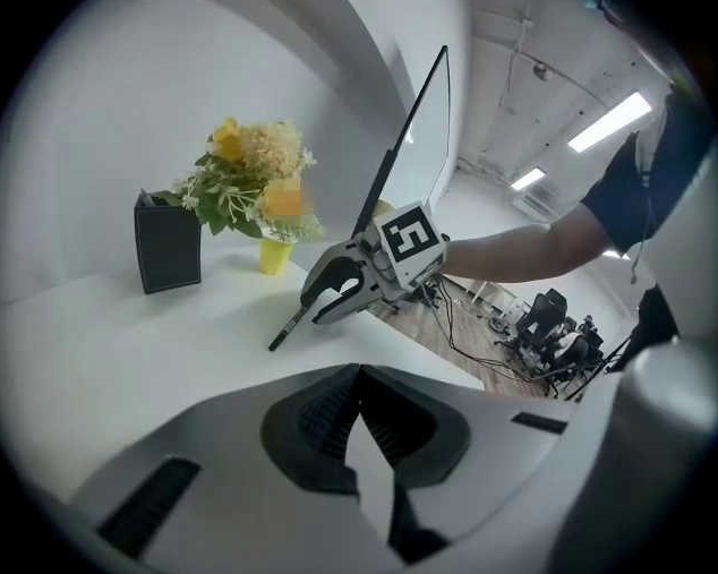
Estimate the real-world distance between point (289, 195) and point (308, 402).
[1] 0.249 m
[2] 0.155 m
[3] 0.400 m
2
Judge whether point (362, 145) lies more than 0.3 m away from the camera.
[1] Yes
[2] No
1
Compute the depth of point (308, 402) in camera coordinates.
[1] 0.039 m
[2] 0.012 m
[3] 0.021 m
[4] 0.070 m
4
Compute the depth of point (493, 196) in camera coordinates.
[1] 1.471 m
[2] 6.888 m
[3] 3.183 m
3
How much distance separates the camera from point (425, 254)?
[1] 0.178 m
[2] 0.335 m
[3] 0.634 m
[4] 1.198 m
1
